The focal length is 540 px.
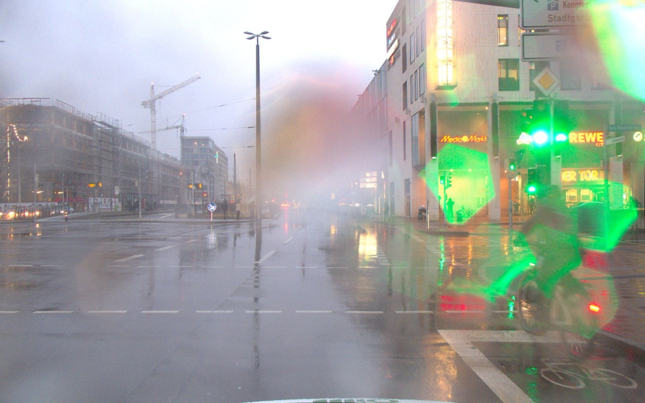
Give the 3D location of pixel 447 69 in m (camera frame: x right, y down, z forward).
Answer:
(2.32, -2.38, 10.54)

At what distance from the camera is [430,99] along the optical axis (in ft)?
147

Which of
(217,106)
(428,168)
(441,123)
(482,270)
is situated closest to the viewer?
(482,270)

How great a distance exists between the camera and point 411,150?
5094 cm

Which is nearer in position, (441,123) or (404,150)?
(441,123)

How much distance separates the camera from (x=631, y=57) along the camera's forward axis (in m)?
10.00

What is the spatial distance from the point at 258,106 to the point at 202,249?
42.7ft

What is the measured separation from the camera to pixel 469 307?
773cm

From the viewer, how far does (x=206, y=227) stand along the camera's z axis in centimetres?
3855

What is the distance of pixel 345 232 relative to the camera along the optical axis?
2226 inches

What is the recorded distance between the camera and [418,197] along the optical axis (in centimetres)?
5056

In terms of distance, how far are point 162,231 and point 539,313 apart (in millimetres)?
34865

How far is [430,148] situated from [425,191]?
6.78 m

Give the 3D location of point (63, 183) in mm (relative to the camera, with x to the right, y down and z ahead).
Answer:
(-28820, -1562, 59089)

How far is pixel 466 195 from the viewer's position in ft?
167

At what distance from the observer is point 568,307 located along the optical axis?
5.42 meters

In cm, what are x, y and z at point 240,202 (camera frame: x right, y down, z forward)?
(-738, 32, 4604)

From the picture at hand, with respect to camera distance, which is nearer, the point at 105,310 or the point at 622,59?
the point at 105,310

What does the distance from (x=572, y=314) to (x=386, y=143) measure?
51.2 m

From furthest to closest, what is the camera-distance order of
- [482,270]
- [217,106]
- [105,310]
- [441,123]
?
[441,123]
[217,106]
[482,270]
[105,310]

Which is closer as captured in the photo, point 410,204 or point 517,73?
point 517,73

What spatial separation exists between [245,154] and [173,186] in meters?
5.45

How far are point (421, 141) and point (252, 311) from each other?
42278mm
